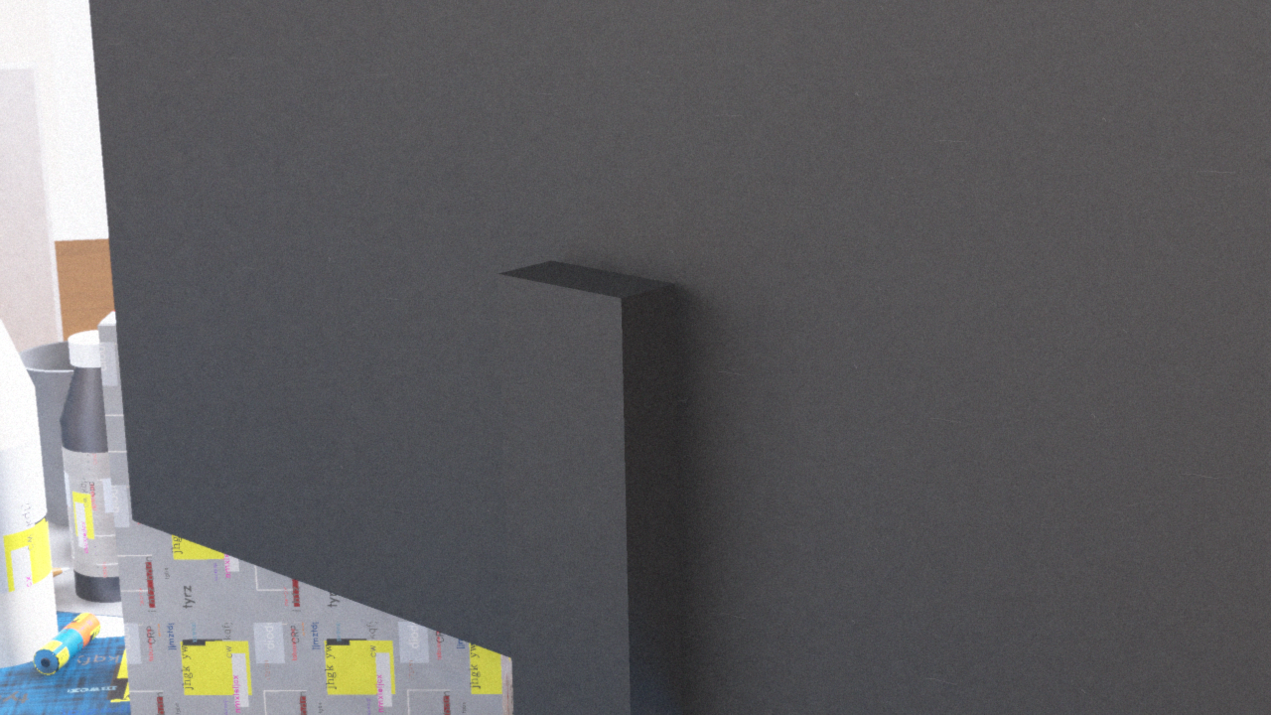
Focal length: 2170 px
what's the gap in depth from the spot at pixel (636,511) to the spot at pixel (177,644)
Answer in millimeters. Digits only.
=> 307
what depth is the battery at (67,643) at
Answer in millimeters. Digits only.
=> 1111
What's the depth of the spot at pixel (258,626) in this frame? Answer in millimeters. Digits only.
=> 992
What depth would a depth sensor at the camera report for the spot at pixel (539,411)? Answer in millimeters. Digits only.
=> 703
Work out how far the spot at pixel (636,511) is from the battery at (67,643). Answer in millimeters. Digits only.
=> 522
